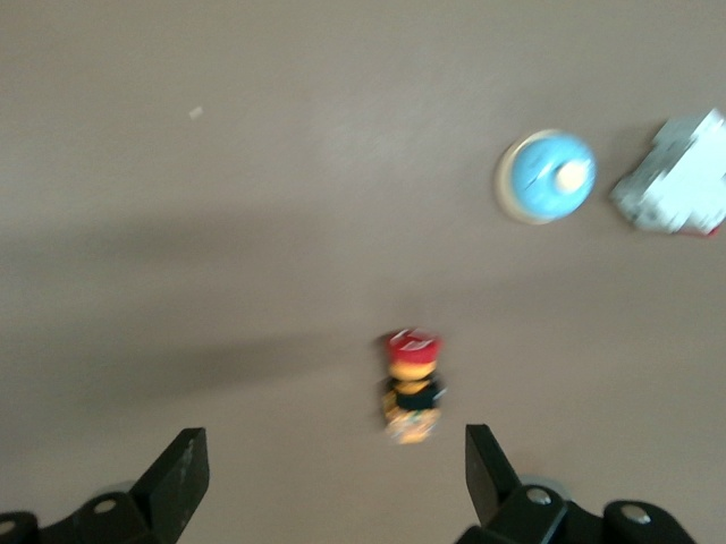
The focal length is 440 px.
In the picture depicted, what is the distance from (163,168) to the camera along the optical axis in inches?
11.16

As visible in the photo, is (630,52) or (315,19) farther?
(630,52)

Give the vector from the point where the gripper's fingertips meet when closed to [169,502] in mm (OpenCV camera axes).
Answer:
(-43, 3, -45)

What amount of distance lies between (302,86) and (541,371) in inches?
11.34

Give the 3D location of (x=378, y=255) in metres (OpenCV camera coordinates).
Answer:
(0.009, -0.013, 0.320)

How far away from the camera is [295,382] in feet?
1.07

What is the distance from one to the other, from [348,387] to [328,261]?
9.9cm

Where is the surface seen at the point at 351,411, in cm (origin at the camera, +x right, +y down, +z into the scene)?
(-1.1, 10.7, 34.1)

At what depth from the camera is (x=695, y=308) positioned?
379mm

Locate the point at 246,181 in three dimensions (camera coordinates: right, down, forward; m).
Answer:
(-0.080, -0.062, 0.294)

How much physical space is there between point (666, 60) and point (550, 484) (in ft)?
1.18

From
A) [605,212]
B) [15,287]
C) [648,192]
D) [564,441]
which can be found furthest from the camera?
[564,441]

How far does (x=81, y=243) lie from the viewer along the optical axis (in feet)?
0.93

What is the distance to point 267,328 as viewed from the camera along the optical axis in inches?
12.44

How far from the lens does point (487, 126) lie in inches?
12.45

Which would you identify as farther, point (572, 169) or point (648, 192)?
point (648, 192)

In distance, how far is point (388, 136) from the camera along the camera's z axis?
305 mm

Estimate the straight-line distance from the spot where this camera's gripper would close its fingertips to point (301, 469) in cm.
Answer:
20.6

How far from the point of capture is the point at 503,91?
0.31 m

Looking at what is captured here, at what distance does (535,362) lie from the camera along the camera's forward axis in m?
0.36

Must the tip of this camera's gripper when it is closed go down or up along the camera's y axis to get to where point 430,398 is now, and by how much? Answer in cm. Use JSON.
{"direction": "down", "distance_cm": 3.1}

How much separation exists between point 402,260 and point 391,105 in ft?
0.36

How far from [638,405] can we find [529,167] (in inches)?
9.76

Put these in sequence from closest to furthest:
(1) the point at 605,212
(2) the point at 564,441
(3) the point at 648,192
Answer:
(3) the point at 648,192, (1) the point at 605,212, (2) the point at 564,441

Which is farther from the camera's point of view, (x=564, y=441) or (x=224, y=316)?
(x=564, y=441)

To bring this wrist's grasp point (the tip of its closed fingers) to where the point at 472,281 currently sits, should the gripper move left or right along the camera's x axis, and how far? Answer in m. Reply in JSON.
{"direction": "right", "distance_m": 0.093}

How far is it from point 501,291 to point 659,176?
0.14 metres
